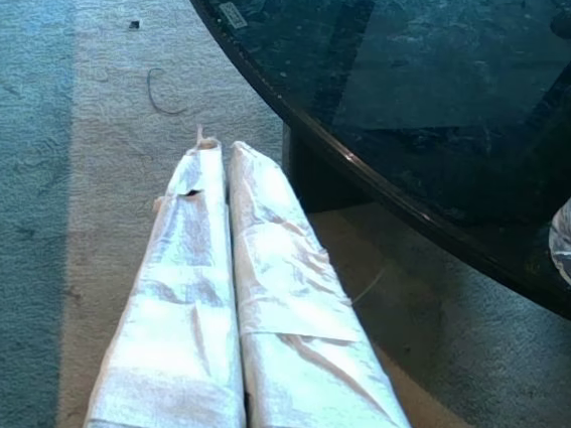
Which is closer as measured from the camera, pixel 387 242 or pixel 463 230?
pixel 463 230

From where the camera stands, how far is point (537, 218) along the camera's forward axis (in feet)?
1.319

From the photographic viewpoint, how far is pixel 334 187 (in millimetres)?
847

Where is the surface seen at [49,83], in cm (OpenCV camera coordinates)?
(-35.9, -19.9, 94.8)

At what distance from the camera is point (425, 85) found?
0.443 metres

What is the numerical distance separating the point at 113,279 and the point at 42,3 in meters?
0.523

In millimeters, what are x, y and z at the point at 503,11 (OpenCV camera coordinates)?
(147, -141, 487)

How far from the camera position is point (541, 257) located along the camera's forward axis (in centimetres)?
38.8

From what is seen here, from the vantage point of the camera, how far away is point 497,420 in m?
0.804

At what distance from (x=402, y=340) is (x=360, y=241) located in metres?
0.139

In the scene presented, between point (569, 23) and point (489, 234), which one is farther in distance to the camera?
point (569, 23)

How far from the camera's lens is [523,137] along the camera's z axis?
1.416ft

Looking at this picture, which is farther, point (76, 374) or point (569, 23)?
point (76, 374)

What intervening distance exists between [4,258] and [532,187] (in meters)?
0.633

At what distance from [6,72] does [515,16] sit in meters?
0.749

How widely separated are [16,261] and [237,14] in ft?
1.642

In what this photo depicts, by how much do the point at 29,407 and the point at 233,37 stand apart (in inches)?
19.77

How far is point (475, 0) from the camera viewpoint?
49.0cm

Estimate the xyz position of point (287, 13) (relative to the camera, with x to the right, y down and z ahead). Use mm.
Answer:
(-1, -140, 462)

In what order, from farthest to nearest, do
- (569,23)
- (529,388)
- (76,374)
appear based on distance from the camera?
(529,388)
(76,374)
(569,23)

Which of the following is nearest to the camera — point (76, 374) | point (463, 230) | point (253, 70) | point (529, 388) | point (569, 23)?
point (463, 230)

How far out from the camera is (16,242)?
2.647ft

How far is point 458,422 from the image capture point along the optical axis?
794 mm
